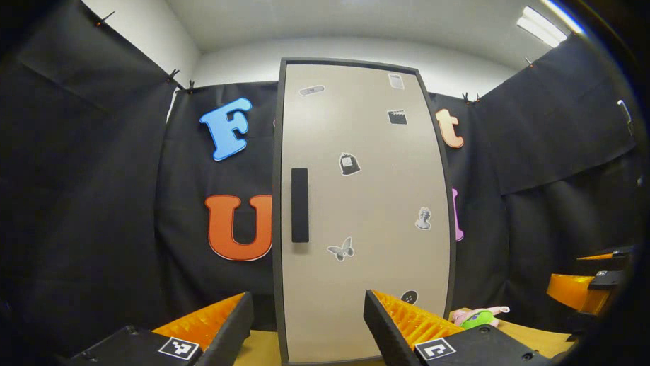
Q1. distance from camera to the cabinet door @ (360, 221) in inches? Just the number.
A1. 16.3

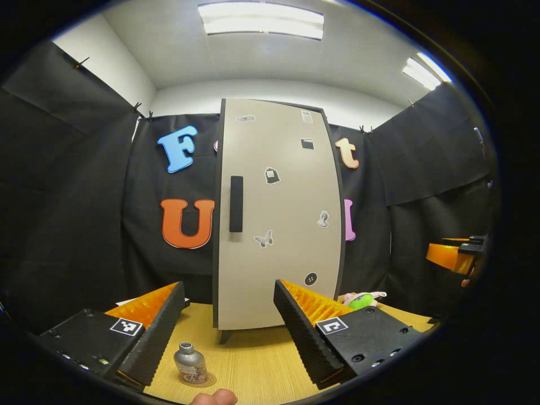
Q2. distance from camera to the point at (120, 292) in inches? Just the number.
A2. 23.0

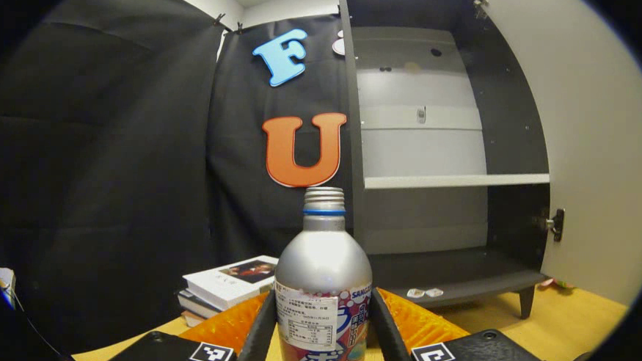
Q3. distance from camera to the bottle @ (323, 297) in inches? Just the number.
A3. 4.2

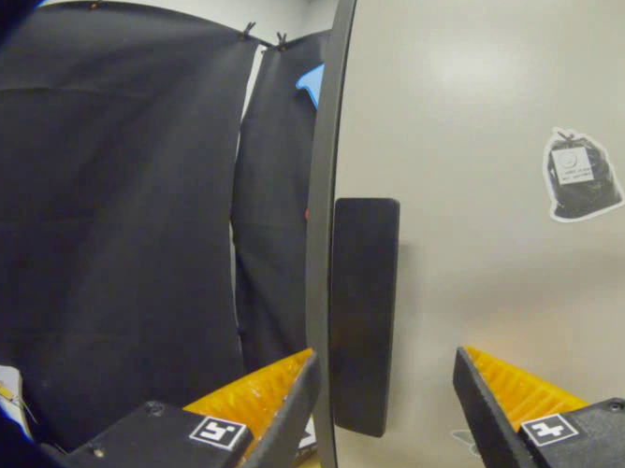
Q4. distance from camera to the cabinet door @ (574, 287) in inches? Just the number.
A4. 4.1

